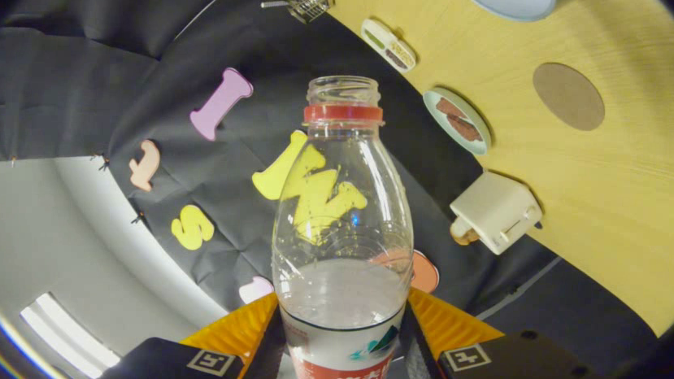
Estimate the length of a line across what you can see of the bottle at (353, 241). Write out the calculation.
Actual span ≈ 5.6 cm
Endpoints: (272, 241), (412, 241)
Apparent span = 412 − 272 = 140 px
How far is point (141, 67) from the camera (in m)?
0.807
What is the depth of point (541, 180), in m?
0.414
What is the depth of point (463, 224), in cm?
59.4
